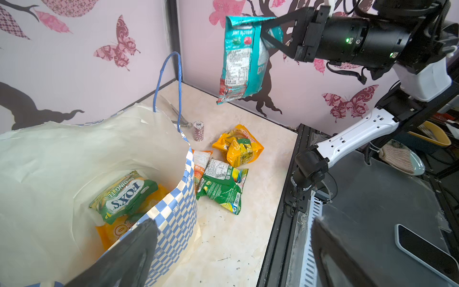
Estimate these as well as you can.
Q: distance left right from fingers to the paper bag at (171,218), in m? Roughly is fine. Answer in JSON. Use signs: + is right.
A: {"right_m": -0.08}
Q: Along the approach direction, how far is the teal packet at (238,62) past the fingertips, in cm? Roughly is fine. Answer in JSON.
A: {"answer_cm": 26}
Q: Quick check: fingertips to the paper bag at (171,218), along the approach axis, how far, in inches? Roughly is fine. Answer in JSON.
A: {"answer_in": 4}
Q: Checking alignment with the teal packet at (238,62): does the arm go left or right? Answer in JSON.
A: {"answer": "right"}
